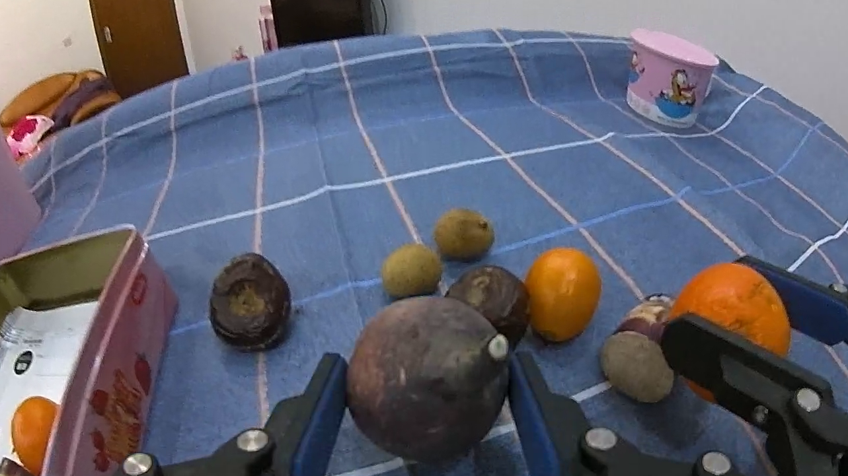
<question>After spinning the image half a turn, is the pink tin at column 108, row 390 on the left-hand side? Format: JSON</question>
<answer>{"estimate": "no"}</answer>
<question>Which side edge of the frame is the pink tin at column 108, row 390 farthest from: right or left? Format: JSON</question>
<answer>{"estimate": "right"}</answer>
